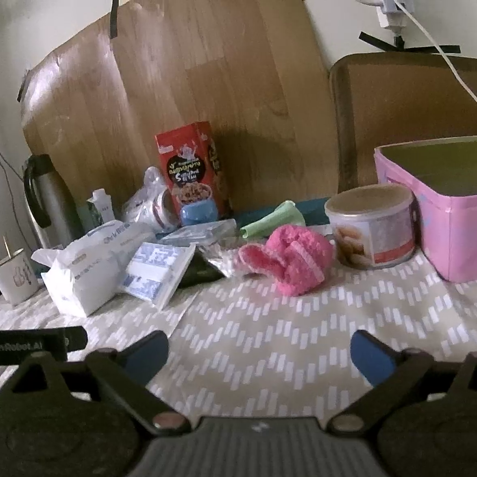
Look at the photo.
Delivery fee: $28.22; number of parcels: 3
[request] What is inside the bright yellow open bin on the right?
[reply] The open bin is pink, not yellow.
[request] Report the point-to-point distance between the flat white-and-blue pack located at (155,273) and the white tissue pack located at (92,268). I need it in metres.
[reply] Around 0.085 m
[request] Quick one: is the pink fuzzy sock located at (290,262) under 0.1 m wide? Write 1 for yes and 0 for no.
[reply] 1
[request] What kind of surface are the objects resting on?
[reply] A patterned, light-coloured cloth
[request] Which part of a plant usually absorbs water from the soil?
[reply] The roots
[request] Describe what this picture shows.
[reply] A gripper's view of assorted household items, including packets, a box, a round tin and a fuzzy item, spread in front of wooden panels.
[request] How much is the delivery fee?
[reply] $28.22
